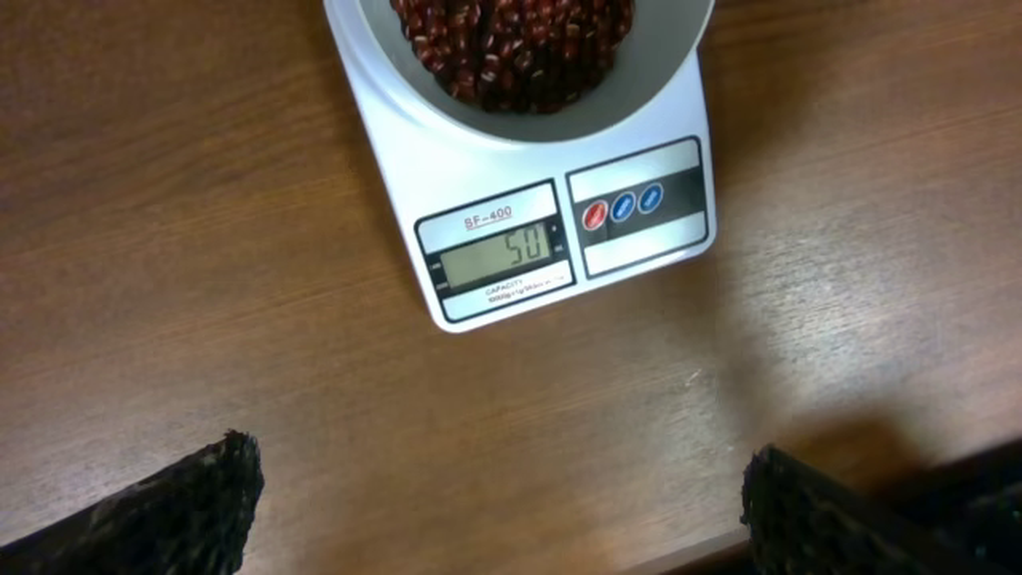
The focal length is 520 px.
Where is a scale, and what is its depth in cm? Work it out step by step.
Pixel: (551, 205)
Endpoints: (381, 166), (712, 161)
Size in the image = sqrt((712 - 381)^2 + (166 - 161)^2) = 331 px
Real size: about 15.7 cm
Distance = focal length * real size / size in the image = 520 * 15.7 / 331 = 24.7 cm
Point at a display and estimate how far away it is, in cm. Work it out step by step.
Pixel: (516, 248)
Endpoints: (446, 271), (546, 239)
Size in the image = sqrt((546 - 446)^2 + (271 - 239)^2) = 105 px
Real size: about 5.1 cm
Distance = focal length * real size / size in the image = 520 * 5.1 / 105 = 25.3 cm
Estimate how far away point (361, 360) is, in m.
0.271
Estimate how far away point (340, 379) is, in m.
0.272
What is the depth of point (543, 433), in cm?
30.1
